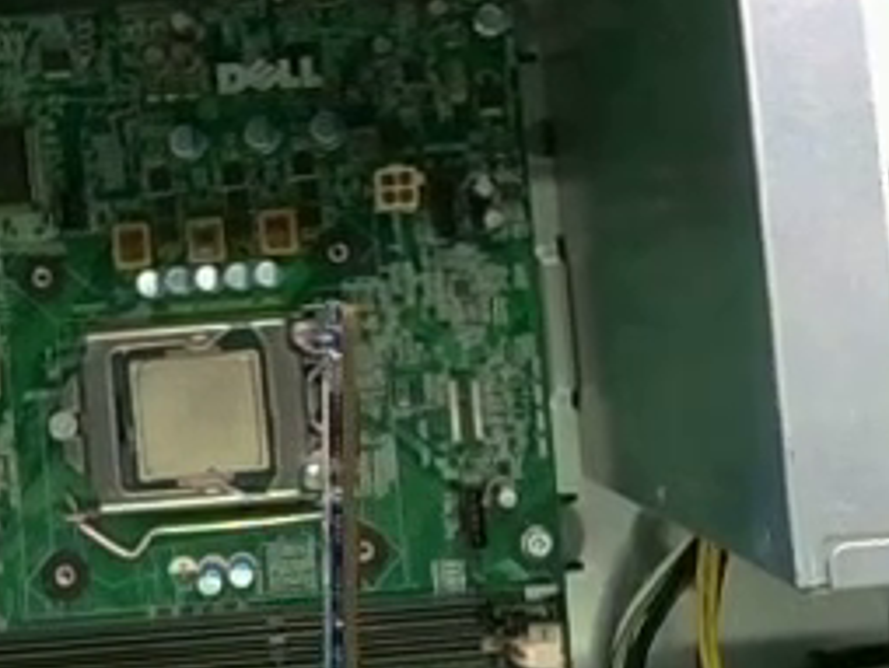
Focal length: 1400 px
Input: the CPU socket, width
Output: About 5.4 centimetres.
